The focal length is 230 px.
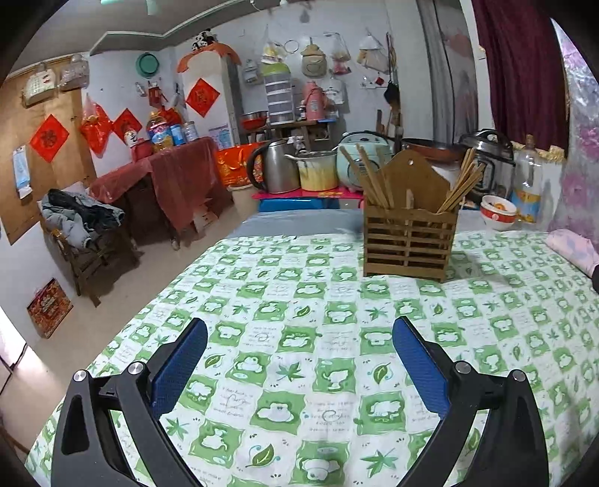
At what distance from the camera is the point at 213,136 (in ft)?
6.51

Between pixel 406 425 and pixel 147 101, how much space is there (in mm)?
3101

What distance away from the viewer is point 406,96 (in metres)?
1.53

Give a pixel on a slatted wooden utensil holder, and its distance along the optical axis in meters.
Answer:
[410,244], 0.321 meters

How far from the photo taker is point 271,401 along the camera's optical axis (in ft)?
0.62

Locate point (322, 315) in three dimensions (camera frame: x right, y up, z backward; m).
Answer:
(0.028, -0.078, -0.290)

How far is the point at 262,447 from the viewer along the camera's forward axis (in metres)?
0.14

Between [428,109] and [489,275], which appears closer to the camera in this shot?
[489,275]

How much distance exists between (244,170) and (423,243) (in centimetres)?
175.6

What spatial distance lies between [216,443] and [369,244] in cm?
32.4

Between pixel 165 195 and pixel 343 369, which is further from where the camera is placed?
pixel 165 195

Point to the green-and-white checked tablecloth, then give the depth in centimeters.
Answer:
[300, 337], 26.1 centimeters

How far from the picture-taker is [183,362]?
0.08 m

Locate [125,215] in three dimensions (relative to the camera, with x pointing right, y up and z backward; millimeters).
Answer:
(-1532, 343, -1572)

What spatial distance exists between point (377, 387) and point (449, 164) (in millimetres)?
757

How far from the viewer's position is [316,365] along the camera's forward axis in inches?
8.84

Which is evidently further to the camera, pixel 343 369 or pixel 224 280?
pixel 224 280

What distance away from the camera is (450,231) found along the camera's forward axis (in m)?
0.28

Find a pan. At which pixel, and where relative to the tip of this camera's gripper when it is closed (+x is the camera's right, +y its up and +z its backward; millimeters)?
[431, 148], offset (419, 377, -467)

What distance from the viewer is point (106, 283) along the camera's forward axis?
4.450 ft
